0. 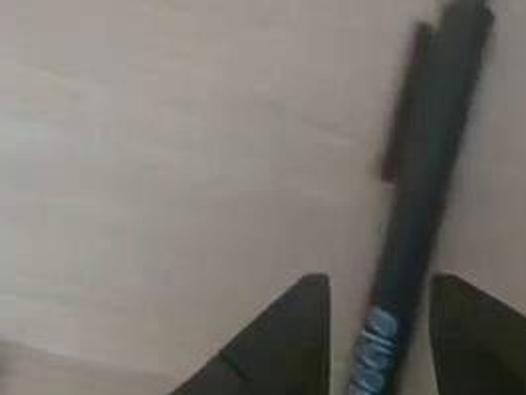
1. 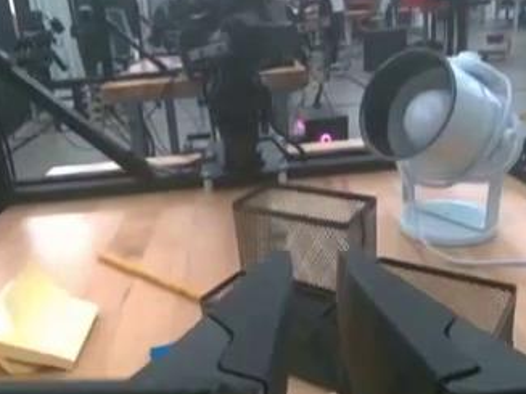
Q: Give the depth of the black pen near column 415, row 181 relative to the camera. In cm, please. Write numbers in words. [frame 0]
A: twelve centimetres
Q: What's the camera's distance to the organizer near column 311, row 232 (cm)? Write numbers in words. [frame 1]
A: thirty-nine centimetres
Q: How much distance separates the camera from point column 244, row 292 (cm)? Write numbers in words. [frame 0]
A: thirteen centimetres
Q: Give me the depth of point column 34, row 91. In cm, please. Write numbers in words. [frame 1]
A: seventy-three centimetres
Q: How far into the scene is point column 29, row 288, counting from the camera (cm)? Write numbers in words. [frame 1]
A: forty-two centimetres
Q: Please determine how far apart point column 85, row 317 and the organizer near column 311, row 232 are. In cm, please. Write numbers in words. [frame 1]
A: twenty-one centimetres
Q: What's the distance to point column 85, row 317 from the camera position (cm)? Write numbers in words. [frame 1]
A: forty-five centimetres
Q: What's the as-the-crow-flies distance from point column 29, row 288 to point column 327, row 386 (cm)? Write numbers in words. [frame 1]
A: twenty-five centimetres
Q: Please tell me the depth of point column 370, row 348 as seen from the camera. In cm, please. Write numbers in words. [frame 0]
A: twelve centimetres
